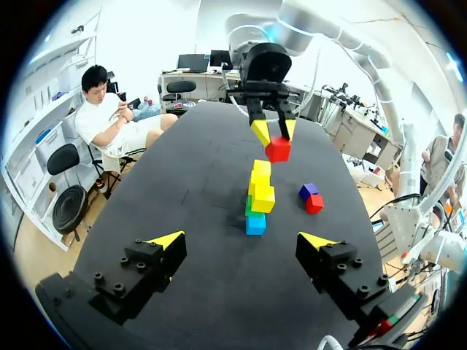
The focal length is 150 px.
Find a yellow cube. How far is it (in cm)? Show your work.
Position in the image: (263, 200)
Edge pixels: (262, 211), (264, 185)
Size in pixels = sqrt((264 - 262)^2 + (211 - 185)^2) = 26 px
Real size: about 4.0 cm
Distance = focal length * real size / size in pixels = 150 * 4.0 / 26 = 23.1 cm
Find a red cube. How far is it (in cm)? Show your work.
Position in the image: (278, 149)
Edge pixels: (278, 136), (278, 162)
Size in pixels = 162 - 136 = 26 px
Real size: about 4.0 cm
Distance = focal length * real size / size in pixels = 150 * 4.0 / 26 = 23.1 cm
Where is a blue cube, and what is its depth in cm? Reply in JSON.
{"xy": [255, 224], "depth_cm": 25.1}
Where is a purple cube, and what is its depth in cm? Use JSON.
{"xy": [309, 189], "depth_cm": 32.9}
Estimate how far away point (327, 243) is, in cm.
7.3
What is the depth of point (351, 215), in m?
0.324
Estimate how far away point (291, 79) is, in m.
2.372
